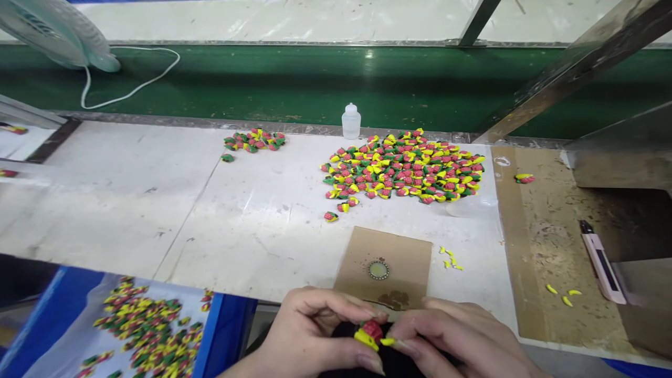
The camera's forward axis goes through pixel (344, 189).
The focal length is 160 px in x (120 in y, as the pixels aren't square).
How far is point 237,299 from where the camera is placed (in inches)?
14.42

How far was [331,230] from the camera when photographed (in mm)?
282

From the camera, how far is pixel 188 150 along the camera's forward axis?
1.222ft

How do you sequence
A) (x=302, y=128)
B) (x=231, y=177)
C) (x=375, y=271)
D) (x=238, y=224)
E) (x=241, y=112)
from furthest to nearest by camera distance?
1. (x=241, y=112)
2. (x=302, y=128)
3. (x=231, y=177)
4. (x=238, y=224)
5. (x=375, y=271)

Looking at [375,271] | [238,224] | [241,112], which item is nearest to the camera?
[375,271]

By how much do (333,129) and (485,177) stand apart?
0.327 meters

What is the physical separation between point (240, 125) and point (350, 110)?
27.7 cm

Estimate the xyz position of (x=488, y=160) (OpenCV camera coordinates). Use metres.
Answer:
(0.275, -0.075, 0.315)

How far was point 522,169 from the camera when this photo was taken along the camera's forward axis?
0.306 meters

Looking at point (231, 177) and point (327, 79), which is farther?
point (327, 79)

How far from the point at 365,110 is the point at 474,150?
0.263 m

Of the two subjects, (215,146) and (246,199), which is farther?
(215,146)

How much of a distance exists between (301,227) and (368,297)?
170 mm

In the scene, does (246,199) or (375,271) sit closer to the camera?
(375,271)

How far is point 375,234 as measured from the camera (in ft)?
0.882

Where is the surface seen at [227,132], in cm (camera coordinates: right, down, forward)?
(-27.5, -17.8, 38.1)

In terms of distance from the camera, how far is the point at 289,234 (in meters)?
0.286

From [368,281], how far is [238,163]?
14.91 inches

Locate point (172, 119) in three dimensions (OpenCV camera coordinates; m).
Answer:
(-0.433, -0.235, 0.411)

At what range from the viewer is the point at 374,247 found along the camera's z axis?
0.260 metres

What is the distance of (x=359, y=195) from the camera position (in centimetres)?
30.2

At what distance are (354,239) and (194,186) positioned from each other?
35.3cm

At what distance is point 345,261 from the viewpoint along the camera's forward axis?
10.03 inches
